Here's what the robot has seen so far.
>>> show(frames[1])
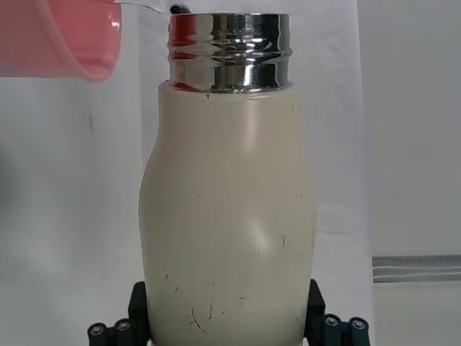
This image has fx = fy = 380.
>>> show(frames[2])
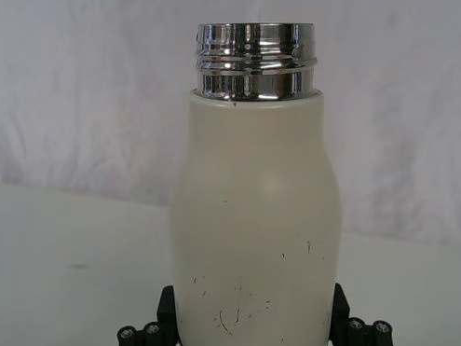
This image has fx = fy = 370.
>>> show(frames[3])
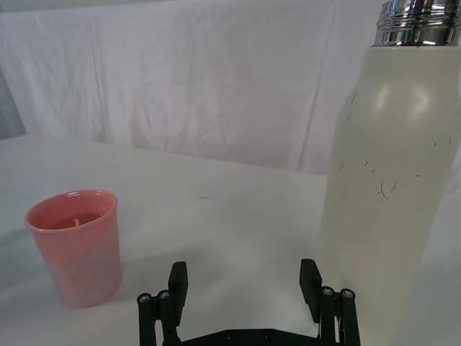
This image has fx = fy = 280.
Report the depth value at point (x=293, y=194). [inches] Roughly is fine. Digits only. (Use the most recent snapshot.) 17
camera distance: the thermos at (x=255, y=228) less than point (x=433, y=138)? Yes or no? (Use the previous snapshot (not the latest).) Yes.
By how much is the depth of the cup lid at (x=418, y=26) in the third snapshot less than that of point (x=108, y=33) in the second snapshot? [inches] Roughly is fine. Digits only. 16
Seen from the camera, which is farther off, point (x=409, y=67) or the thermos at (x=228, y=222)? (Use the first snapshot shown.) point (x=409, y=67)
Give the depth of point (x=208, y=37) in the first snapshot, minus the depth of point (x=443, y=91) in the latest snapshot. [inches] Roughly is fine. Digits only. -1
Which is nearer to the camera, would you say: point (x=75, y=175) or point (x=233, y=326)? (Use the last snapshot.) point (x=233, y=326)
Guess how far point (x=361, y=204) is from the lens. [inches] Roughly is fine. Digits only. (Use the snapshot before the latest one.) 20
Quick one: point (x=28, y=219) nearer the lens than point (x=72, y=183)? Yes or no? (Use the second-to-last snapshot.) Yes.
